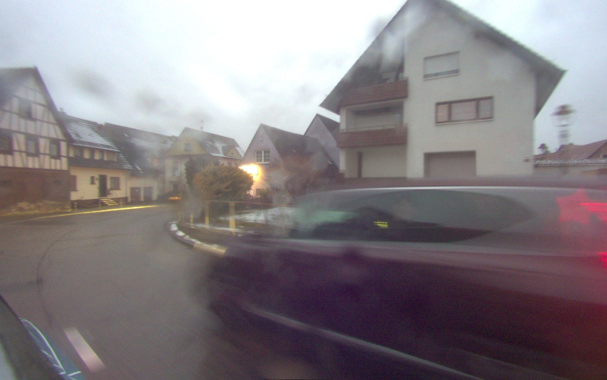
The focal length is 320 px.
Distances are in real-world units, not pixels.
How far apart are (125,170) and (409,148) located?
30871 millimetres

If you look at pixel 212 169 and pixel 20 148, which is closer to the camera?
pixel 212 169

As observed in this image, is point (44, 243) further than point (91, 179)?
No

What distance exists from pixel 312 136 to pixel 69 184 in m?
23.8

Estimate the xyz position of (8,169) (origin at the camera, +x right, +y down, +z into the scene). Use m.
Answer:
(-16.81, -1.08, 18.26)

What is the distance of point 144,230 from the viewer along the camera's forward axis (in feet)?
46.8

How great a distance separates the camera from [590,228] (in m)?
1.61

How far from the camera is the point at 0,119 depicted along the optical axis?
17833 mm

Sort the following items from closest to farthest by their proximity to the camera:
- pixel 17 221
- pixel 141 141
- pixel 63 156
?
1. pixel 17 221
2. pixel 63 156
3. pixel 141 141

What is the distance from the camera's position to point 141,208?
31.6 metres

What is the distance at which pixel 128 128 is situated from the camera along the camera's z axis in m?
47.6

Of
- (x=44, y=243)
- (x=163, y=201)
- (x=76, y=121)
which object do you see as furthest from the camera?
(x=163, y=201)

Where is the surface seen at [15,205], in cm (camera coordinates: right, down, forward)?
(-1688, 93, 1879)

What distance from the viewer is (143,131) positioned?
5058 cm

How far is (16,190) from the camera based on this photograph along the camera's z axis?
1889 cm

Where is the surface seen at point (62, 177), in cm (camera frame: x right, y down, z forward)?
(-1707, -79, 2281)

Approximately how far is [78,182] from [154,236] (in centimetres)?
2259

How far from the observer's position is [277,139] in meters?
28.1

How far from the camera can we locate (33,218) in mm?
17806

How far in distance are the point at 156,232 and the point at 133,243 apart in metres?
3.78

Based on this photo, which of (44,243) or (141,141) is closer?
(44,243)

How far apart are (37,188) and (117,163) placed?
14.3 meters

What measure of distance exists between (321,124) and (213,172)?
22.3 m
